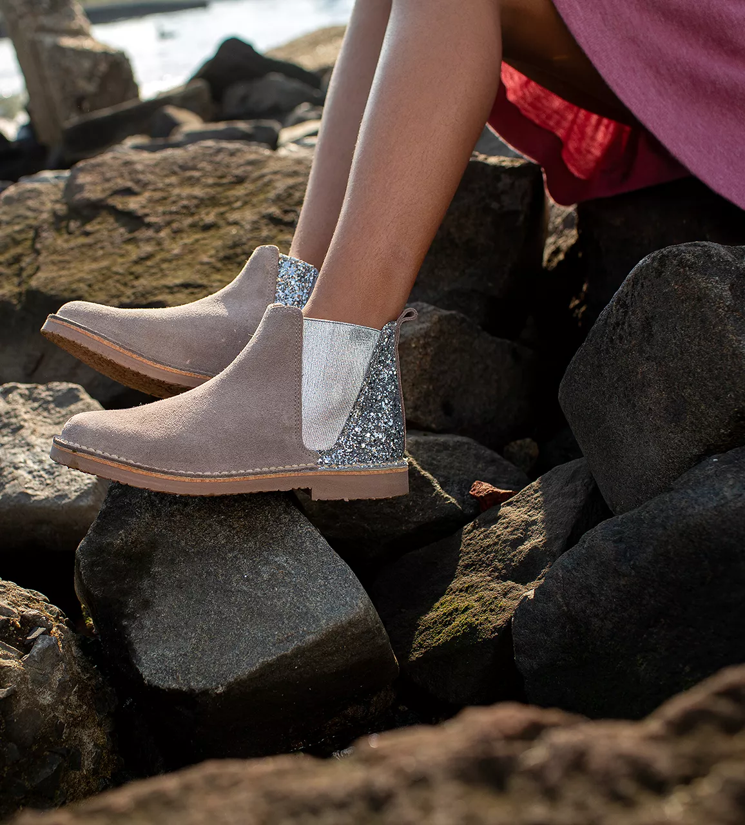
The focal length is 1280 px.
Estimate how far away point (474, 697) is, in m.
0.926
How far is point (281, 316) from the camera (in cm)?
95.2
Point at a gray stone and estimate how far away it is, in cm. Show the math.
Location: (232, 624)
Endpoints: (91, 532), (370, 713)
Size in pixels = √((370 - 91)² + (713 - 532)²) = 333 px
Actual size ≈ 23.9 cm
Depth = focal length · actual size / size in pixels = 1280 · 23.9 / 333 = 91.9 cm
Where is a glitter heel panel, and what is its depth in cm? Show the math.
Location: (374, 410)
Endpoints: (358, 466), (408, 309)
Size in pixels = √((408 - 358)² + (466 - 309)²) = 165 px
Actual size ≈ 12.7 cm
Depth = focal length · actual size / size in pixels = 1280 · 12.7 / 165 = 98.5 cm
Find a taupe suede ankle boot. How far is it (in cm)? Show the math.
Location: (267, 421)
Endpoints: (53, 458), (400, 396)
Size in pixels = √((400 - 53)² + (458 - 396)²) = 352 px
Actual size ≈ 26.2 cm
Depth = focal length · actual size / size in pixels = 1280 · 26.2 / 352 = 95.3 cm
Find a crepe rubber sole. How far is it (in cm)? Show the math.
Location: (243, 483)
Endpoints: (49, 454), (406, 488)
Size in pixels = √((406 - 49)² + (488 - 454)²) = 359 px
Actual size ≈ 26.4 cm
Depth = focal length · actual size / size in pixels = 1280 · 26.4 / 359 = 94.1 cm
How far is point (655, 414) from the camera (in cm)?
90.0
